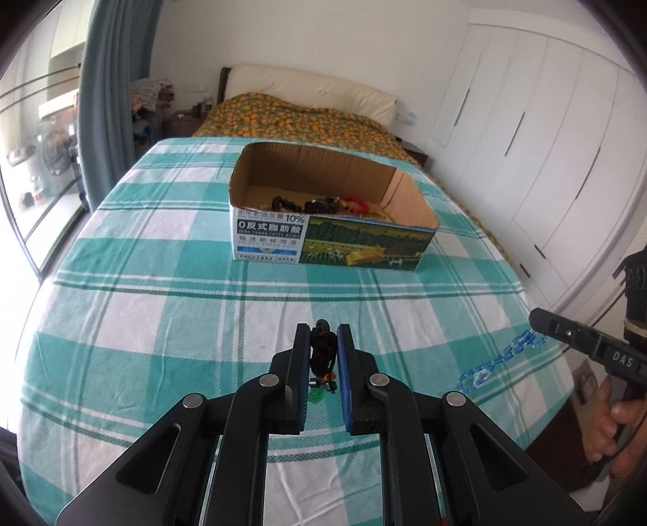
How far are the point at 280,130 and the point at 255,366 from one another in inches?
74.29

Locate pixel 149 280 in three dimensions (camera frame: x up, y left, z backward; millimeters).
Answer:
(-15, 210, -253)

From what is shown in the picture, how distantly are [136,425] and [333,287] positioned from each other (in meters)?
0.28

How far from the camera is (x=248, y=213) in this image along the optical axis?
264 millimetres

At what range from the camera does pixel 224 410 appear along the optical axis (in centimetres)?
6.7

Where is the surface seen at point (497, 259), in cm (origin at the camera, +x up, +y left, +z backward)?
(1.9, -41.9, -48.6)

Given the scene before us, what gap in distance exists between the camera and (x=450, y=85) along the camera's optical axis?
6.650ft

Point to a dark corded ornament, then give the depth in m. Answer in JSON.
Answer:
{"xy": [322, 356], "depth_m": 0.114}

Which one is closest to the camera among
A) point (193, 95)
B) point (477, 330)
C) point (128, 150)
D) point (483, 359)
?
point (483, 359)

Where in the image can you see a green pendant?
(316, 395)

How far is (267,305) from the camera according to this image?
27.5 cm

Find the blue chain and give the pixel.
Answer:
(500, 358)

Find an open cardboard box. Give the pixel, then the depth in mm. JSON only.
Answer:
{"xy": [336, 243], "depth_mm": 313}

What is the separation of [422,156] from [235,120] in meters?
1.96

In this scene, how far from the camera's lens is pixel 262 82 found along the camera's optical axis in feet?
5.66

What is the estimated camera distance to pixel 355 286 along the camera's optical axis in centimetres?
32.8

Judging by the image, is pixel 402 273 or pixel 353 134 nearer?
pixel 402 273

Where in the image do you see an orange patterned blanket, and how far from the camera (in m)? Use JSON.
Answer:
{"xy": [295, 119], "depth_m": 1.799}

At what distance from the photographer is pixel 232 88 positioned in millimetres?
1718

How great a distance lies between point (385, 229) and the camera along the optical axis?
12.01 inches

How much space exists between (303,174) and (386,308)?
0.931 feet

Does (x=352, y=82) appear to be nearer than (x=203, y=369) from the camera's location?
No
